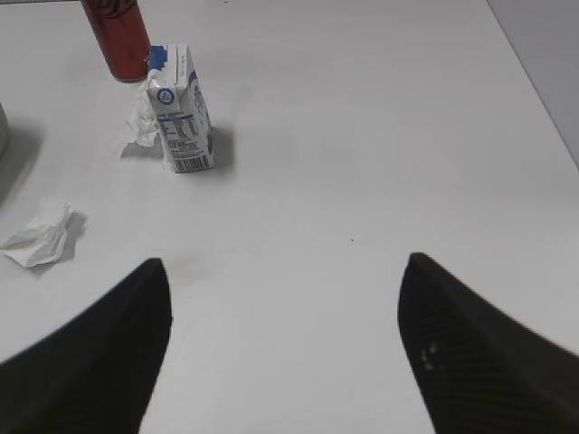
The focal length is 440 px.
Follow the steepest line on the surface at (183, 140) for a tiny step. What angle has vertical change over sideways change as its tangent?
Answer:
88 deg
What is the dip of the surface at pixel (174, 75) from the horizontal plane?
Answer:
8 deg
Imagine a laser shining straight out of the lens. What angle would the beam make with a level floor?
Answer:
55 deg
